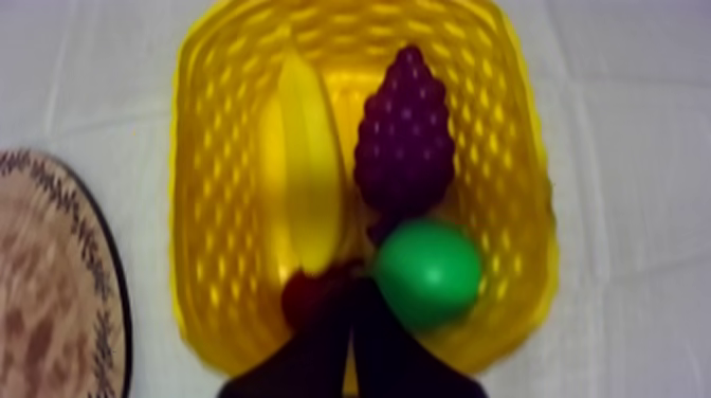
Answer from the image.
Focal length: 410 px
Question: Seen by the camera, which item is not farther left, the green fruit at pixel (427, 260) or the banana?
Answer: The green fruit

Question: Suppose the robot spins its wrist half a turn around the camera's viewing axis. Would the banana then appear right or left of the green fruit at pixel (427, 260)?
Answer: Right

